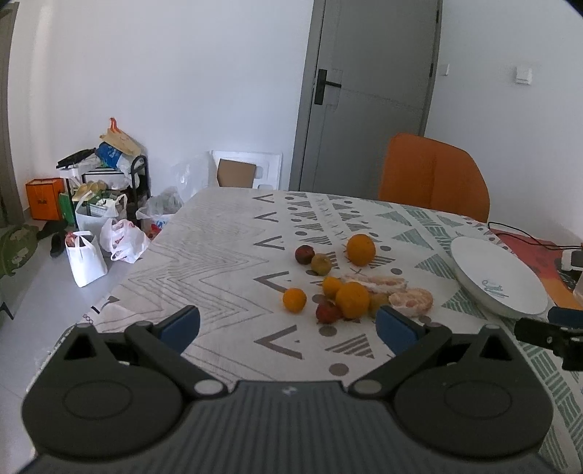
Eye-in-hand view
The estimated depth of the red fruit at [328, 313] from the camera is 26.7 cm.
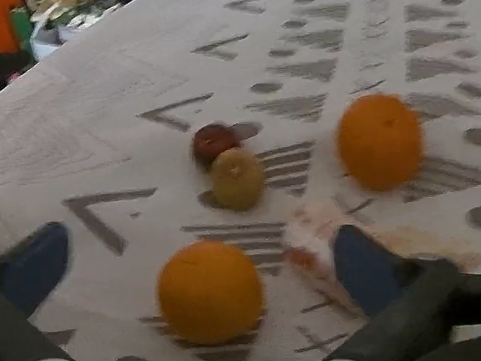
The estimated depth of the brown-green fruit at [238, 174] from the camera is 22.0 cm.
